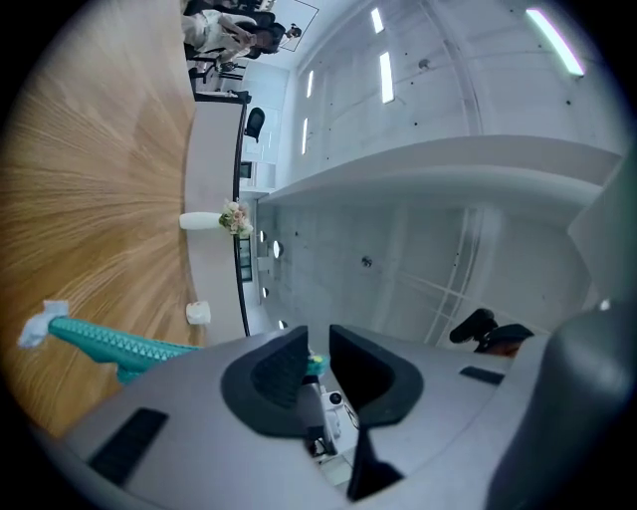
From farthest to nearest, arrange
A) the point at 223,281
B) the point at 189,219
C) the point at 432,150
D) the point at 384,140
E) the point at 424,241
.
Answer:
the point at 384,140 > the point at 424,241 > the point at 432,150 > the point at 223,281 > the point at 189,219

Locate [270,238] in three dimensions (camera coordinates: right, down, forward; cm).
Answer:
(-223.4, -63.1, 663.2)

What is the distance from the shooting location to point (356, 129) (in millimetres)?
3047

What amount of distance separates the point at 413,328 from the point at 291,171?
5.652 m

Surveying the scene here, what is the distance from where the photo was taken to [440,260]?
6.414ft

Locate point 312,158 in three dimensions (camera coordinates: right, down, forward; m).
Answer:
(-0.226, -2.964, 4.292)

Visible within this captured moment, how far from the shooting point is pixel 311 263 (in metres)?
4.966

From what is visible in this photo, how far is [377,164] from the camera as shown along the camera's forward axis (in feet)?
4.065

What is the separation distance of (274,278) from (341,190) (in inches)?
242.85

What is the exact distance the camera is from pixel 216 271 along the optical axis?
687 millimetres

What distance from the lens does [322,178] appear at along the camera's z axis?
2058mm

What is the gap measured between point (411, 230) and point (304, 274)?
3857 millimetres

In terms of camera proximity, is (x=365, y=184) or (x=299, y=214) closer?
(x=365, y=184)

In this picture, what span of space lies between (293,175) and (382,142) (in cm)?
320.4

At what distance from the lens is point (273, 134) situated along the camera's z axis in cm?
423.7

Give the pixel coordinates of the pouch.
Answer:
(108, 344)

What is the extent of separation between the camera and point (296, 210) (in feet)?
17.760

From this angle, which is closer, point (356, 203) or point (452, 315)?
point (452, 315)
